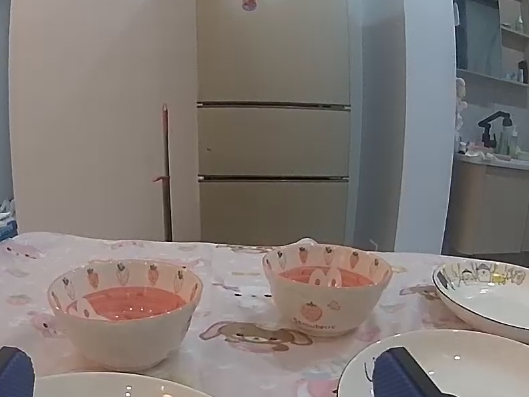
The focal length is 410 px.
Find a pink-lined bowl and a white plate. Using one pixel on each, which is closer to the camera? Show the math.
Pink-lined bowl: pixel (139, 291), depth ≈ 36.7 cm
White plate: pixel (506, 381), depth ≈ 23.6 cm
Compare the depths: 23.6 < 36.7
Closer: white plate
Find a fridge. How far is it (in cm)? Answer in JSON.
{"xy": [272, 13], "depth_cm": 120.9}
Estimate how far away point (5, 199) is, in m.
3.893
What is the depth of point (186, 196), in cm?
164.8
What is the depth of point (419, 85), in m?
1.324
